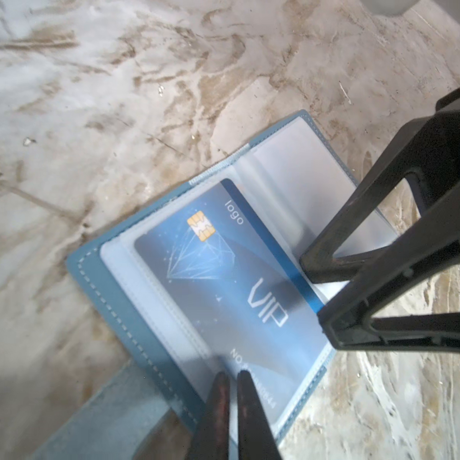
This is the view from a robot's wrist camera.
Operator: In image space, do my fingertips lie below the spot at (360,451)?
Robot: no
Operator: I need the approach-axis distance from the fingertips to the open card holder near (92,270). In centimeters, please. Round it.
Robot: 2
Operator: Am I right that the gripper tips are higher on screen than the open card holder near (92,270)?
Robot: no
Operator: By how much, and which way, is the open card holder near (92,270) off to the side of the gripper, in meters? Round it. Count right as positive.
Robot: -0.05
